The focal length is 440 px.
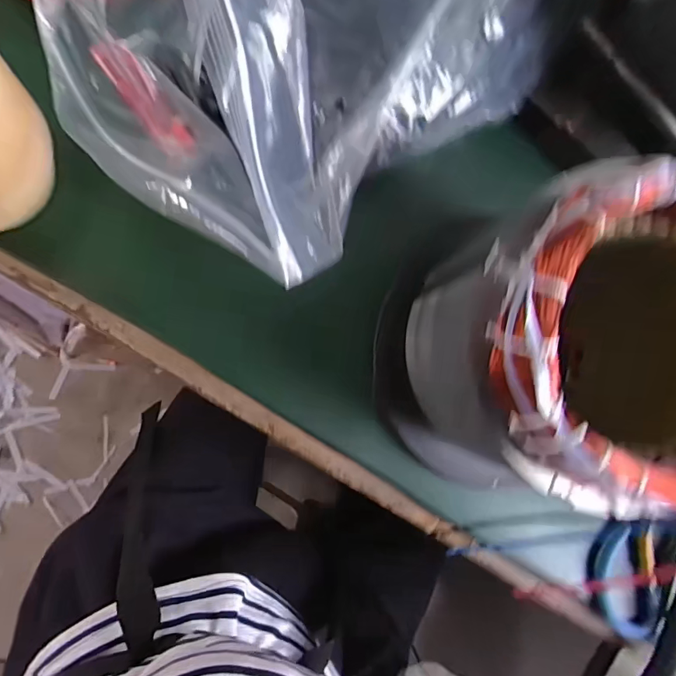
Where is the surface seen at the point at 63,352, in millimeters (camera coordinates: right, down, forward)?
(-499, 32, 822)

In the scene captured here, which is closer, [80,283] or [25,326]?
[80,283]

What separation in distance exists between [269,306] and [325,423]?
13.6cm

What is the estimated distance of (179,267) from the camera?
1.548 feet

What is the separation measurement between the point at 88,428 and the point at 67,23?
96.0cm

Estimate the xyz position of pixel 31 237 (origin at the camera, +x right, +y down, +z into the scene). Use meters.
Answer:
(-0.205, -0.065, 0.309)

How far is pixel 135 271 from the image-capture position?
0.46 metres

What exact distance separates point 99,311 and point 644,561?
0.46 meters

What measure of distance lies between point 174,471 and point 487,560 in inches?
12.83

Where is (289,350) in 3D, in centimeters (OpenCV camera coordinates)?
(-5.0, 1.6, 46.7)

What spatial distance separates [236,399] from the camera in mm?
321

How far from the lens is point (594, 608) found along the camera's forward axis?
0.34m

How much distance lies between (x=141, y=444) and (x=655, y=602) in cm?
53.0

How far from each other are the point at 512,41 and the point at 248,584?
18.87 inches

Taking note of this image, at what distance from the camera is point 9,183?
0.829ft

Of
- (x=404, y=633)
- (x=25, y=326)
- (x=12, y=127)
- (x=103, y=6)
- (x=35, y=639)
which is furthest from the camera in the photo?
(x=25, y=326)

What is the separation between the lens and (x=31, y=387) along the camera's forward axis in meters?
1.03

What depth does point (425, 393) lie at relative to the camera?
0.933ft

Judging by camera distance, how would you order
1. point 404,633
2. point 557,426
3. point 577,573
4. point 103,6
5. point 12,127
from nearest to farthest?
point 557,426, point 12,127, point 103,6, point 577,573, point 404,633

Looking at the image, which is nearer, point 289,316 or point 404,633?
point 289,316

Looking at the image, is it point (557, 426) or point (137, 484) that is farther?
point (137, 484)

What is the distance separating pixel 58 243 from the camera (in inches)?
12.68

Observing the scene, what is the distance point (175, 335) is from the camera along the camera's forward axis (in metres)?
0.48
